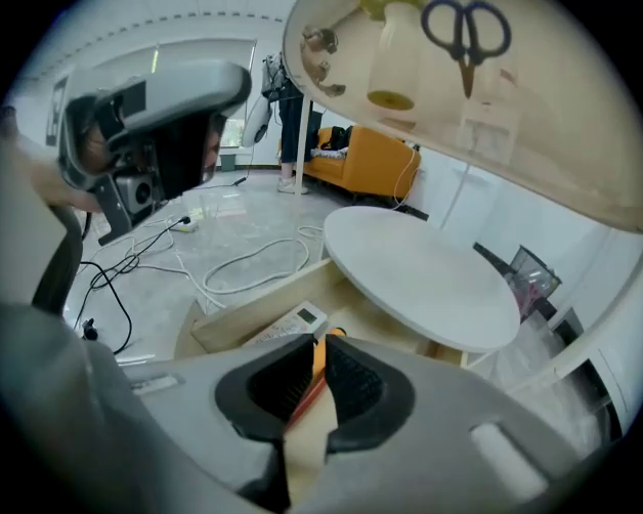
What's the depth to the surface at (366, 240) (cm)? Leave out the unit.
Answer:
26.0
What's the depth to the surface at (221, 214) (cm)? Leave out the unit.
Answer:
73.9
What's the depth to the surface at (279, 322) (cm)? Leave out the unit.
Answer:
20.0
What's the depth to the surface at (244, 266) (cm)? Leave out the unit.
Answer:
44.1
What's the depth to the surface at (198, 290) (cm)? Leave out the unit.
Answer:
33.9
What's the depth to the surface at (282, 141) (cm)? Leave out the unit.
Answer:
99.7
